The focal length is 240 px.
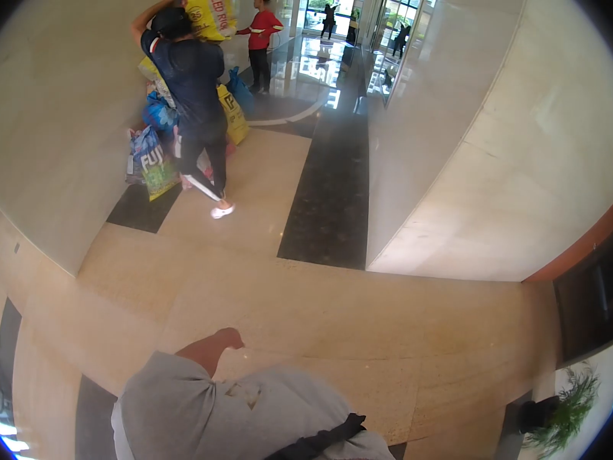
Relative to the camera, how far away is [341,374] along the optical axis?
1.256m

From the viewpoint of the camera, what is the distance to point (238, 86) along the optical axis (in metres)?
2.110

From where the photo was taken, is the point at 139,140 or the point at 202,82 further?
the point at 139,140

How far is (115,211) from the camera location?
1531mm

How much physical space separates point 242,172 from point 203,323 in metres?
1.254

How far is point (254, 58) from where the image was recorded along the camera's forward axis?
2350 millimetres

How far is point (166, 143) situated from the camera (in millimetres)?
1610

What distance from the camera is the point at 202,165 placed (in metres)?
1.667

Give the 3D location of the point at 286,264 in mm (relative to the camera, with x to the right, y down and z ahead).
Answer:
(-133, 232, 1567)

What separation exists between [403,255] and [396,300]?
1.084ft

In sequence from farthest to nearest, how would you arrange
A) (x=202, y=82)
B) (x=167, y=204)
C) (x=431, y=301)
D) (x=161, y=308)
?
(x=167, y=204)
(x=431, y=301)
(x=161, y=308)
(x=202, y=82)

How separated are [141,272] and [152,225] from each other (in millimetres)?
409

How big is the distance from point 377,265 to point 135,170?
80.72 inches

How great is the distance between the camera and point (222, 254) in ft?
5.052

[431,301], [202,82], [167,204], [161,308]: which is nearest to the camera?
[202,82]

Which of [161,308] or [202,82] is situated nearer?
[202,82]

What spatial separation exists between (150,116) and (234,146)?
2.805 ft

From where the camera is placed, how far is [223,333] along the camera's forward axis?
0.610m

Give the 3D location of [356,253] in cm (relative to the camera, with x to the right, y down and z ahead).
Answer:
(36.7, 17.3, 168.3)

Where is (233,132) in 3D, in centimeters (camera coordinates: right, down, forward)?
(-68.2, -93.1, 201.8)

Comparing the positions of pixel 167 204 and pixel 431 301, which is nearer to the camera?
pixel 431 301

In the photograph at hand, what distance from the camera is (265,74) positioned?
8.204ft

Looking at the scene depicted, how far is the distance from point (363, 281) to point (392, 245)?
36.1 centimetres
